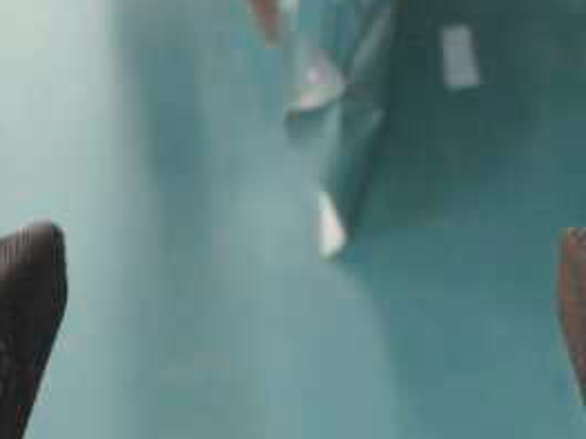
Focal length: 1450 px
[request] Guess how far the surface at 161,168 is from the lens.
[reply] roughly 40.6 centimeters
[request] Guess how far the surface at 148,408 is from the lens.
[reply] roughly 38.6 centimeters
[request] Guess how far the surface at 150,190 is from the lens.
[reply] roughly 40.4 centimeters
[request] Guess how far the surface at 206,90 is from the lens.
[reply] roughly 41.2 centimeters
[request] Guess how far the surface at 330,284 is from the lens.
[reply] roughly 39.4 centimeters
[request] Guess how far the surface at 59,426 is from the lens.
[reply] roughly 38.6 centimeters
